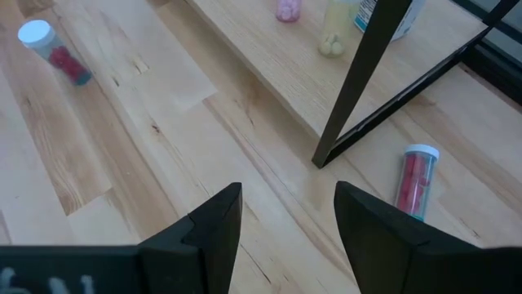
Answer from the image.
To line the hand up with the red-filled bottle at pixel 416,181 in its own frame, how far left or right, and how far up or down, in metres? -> 0.115 m right, then 0.046 m down
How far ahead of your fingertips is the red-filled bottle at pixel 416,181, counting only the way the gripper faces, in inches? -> 3.8 in
